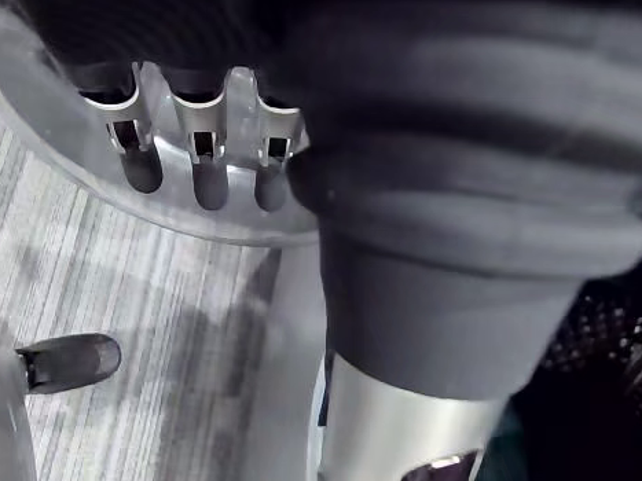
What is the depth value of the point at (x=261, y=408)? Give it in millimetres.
611 millimetres
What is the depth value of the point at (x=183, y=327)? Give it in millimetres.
592 millimetres
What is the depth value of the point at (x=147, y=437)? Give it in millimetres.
537 millimetres
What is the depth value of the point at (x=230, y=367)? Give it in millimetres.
608 millimetres
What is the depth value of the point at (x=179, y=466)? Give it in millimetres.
545 millimetres
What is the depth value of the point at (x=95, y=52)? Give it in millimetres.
74 millimetres
